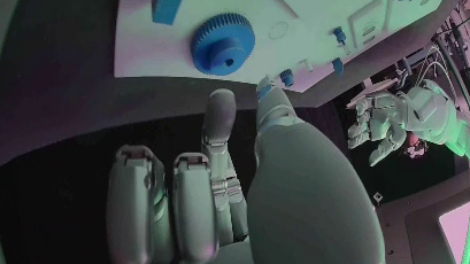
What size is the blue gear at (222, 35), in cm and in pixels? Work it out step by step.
Actual size: about 4.8 cm
Edge pixels: (222, 14), (222, 75)
Size in pixels = 75 - 14 = 61 px
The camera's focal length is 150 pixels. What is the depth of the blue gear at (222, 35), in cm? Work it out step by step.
Depth = focal length * actual size / size in pixels = 150 * 4.8 / 61 = 11.8 cm
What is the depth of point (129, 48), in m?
0.09
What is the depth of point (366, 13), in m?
0.14
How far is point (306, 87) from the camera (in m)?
0.38
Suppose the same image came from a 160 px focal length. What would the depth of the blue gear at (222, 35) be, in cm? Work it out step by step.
Depth = focal length * actual size / size in pixels = 160 * 4.8 / 61 = 12.6 cm
